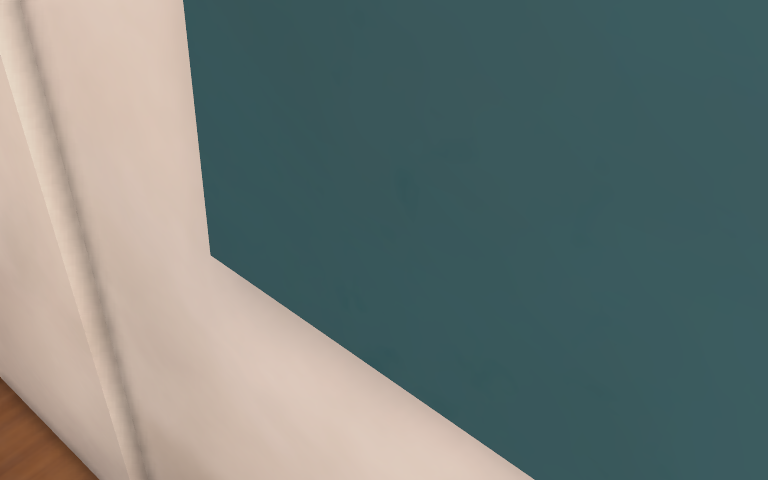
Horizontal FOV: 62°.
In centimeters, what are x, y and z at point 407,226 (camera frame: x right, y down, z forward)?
(1.3, -0.7, 34.8)

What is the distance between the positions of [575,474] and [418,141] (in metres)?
0.203

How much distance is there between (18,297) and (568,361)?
0.926m

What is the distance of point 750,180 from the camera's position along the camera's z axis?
22.6 centimetres

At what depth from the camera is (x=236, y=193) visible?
44.0 cm

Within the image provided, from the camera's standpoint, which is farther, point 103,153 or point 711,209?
point 103,153

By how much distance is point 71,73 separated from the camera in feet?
1.957

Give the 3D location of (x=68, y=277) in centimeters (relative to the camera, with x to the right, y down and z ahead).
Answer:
(-38.5, 4.6, 78.6)

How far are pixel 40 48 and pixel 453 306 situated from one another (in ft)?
1.632

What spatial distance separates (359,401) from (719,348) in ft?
1.103

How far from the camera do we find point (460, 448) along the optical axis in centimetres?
48.5

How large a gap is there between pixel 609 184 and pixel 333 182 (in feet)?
0.533

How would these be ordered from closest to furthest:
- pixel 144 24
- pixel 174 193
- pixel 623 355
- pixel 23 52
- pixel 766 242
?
pixel 766 242 → pixel 623 355 → pixel 144 24 → pixel 174 193 → pixel 23 52

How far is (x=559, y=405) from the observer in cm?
33.9

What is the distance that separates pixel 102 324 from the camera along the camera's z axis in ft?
2.846

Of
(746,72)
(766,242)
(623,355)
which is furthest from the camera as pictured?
(623,355)

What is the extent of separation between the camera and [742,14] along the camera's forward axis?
0.204 m

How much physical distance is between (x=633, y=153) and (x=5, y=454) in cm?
139.2

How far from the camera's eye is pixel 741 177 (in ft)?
0.747

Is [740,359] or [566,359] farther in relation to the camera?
[566,359]

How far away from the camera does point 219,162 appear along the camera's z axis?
1.427 feet

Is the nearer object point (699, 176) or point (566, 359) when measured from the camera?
point (699, 176)

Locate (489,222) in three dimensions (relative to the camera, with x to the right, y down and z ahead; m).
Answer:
(0.051, -0.008, 0.310)
